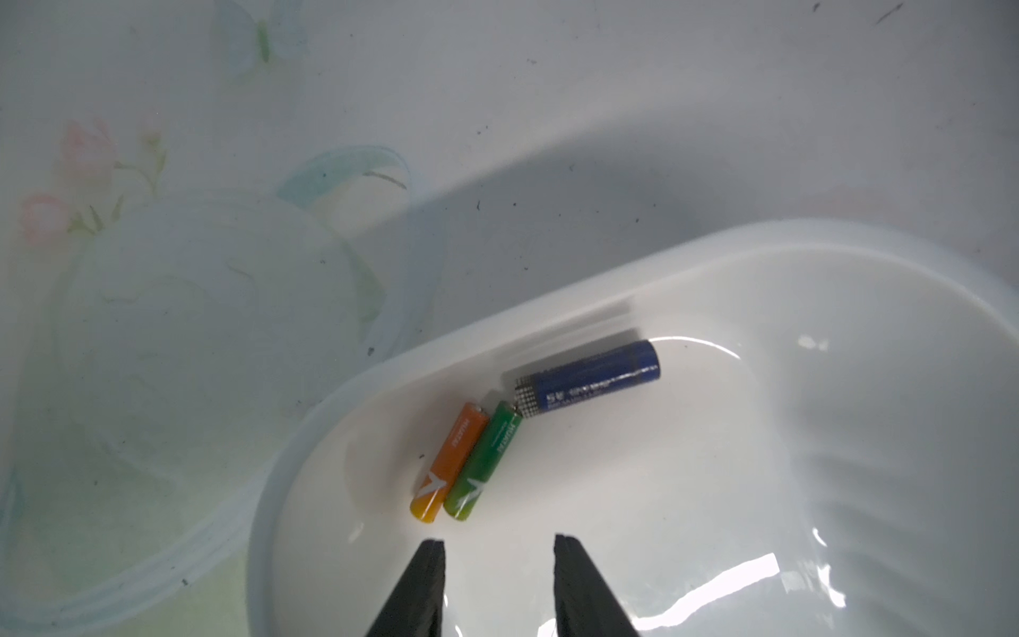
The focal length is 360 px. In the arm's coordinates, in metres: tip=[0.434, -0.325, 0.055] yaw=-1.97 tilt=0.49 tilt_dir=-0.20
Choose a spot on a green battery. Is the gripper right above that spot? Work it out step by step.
Green battery: pixel (504, 423)
Spot straight below the gripper: (511, 484)
Gap right in the picture ≈ -0.001 m
Gap up in the picture ≈ 0.021 m
Picture right, in the arm's axes = (cos(yaw), sin(yaw)) = (cos(-1.97), sin(-1.97)) = (-0.389, -0.921)
Picture up, in the arm's axes = (-sin(yaw), cos(yaw)) = (0.921, -0.389)
Move = gap right · picture right + gap up · picture up = -0.001 · (-0.389, -0.921) + 0.021 · (0.921, -0.389) = (0.020, -0.007) m
Target = tip + move = (0.434, -0.325) + (0.020, -0.007) = (0.454, -0.332) m
Distance to move = √(0.020² + (-0.007)²) = 0.021 m
Lined up (within 0.02 m)? 0.021 ≥ 0.02, so no
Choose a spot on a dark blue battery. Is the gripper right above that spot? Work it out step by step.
Dark blue battery: pixel (621, 368)
Spot straight below the gripper: (511, 484)
Gap right in the picture ≈ 0.037 m
Gap up in the picture ≈ 0.041 m
Picture right, in the arm's axes = (cos(yaw), sin(yaw)) = (cos(-1.97), sin(-1.97)) = (-0.389, -0.921)
Picture up, in the arm's axes = (-sin(yaw), cos(yaw)) = (0.921, -0.389)
Move = gap right · picture right + gap up · picture up = 0.037 · (-0.389, -0.921) + 0.041 · (0.921, -0.389) = (0.023, -0.050) m
Target = tip + move = (0.434, -0.325) + (0.023, -0.050) = (0.457, -0.375) m
Distance to move = √(0.023² + (-0.050)²) = 0.055 m
Lined up (within 0.02 m)? 0.055 ≥ 0.02, so no
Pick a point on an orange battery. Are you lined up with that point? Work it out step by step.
Orange battery: pixel (472, 419)
Spot straight below the gripper: (511, 484)
Gap right in the picture ≈ -0.013 m
Gap up in the picture ≈ 0.023 m
Picture right, in the arm's axes = (cos(yaw), sin(yaw)) = (cos(-1.97), sin(-1.97)) = (-0.389, -0.921)
Picture up, in the arm's axes = (-sin(yaw), cos(yaw)) = (0.921, -0.389)
Move = gap right · picture right + gap up · picture up = -0.013 · (-0.389, -0.921) + 0.023 · (0.921, -0.389) = (0.026, 0.003) m
Target = tip + move = (0.434, -0.325) + (0.026, 0.003) = (0.460, -0.322) m
Distance to move = √(0.026² + 0.003²) = 0.026 m
Lined up (within 0.02 m)? 0.026 ≥ 0.02, so no
